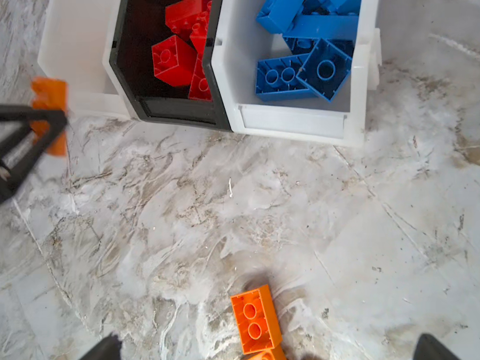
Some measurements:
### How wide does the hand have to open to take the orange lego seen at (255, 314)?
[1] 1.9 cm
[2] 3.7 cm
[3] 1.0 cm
2

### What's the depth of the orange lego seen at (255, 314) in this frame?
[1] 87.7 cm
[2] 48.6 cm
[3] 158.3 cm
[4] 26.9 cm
4

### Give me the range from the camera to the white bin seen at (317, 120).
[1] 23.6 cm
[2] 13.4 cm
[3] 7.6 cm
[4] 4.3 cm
1

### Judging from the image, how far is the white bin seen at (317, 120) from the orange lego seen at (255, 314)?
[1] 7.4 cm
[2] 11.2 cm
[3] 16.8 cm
3

